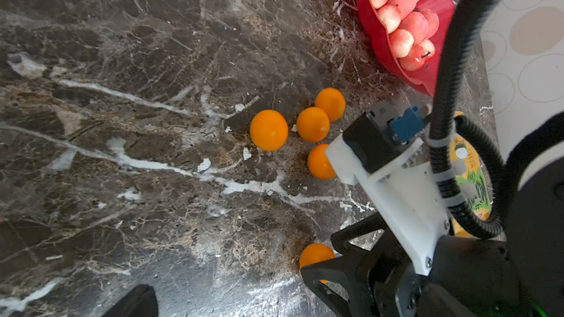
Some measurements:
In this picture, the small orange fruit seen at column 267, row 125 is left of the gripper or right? Going by the photo, left.
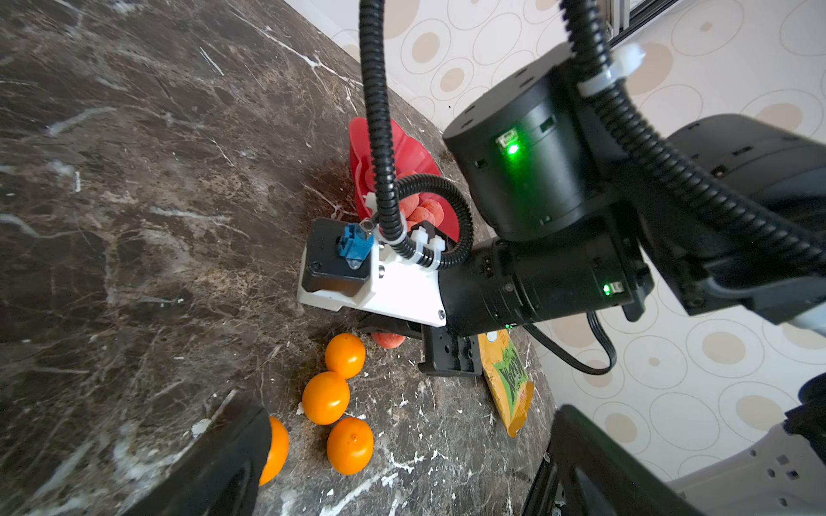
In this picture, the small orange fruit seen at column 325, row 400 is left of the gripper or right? Going by the photo, left.
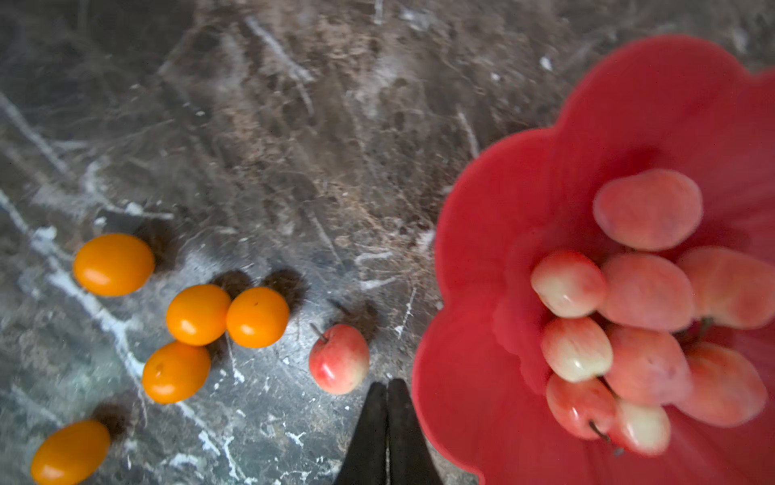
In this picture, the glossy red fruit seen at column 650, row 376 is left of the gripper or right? Going by the photo, right.
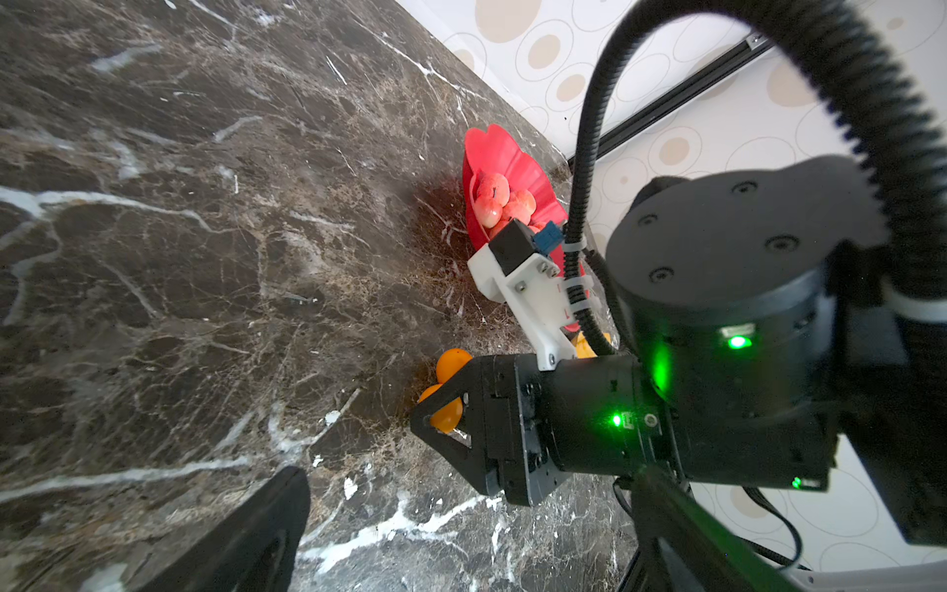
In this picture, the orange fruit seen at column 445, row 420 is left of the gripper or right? Going by the photo, left.
